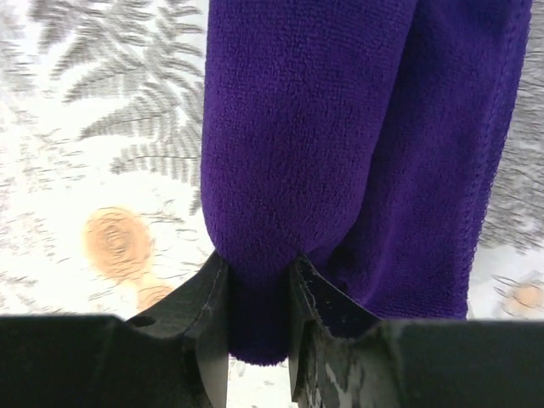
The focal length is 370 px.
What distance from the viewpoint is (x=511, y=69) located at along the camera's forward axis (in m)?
0.138

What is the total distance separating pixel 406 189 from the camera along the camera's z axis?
5.61 inches

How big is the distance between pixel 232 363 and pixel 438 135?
0.147m

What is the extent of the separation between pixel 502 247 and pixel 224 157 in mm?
127

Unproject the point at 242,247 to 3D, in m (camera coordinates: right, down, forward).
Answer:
(-0.009, 0.014, 0.115)

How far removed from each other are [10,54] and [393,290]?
0.208 metres

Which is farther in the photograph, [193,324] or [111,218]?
[111,218]

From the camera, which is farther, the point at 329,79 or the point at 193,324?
the point at 329,79

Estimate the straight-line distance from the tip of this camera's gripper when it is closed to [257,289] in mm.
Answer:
32

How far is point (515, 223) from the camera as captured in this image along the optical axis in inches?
6.14

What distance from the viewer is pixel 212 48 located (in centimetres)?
11.0

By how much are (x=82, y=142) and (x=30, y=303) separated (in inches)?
3.95

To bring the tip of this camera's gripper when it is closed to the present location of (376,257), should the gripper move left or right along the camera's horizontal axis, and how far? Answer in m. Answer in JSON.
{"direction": "right", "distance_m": 0.046}

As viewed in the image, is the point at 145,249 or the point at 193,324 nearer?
the point at 193,324

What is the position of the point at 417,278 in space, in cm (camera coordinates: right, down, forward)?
(6.0, 3.1, 15.3)

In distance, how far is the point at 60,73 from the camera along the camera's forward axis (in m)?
0.172

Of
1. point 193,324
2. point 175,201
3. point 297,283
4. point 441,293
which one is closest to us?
point 193,324

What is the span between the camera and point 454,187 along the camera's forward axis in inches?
5.68

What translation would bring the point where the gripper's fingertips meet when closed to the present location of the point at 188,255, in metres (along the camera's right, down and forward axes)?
(-0.037, 0.006, 0.032)

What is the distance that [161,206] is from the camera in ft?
0.585

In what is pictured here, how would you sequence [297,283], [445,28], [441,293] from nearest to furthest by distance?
[297,283]
[445,28]
[441,293]

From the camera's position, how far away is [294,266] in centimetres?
11.6

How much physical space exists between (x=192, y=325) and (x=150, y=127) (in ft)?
0.407

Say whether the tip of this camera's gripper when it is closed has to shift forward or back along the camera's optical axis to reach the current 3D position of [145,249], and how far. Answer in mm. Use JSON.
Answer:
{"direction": "forward", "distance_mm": 35}

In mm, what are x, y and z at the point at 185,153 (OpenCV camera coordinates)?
(-40, -23, 171)

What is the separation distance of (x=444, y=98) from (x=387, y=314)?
88mm

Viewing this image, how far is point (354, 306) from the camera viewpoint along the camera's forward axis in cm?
8.5
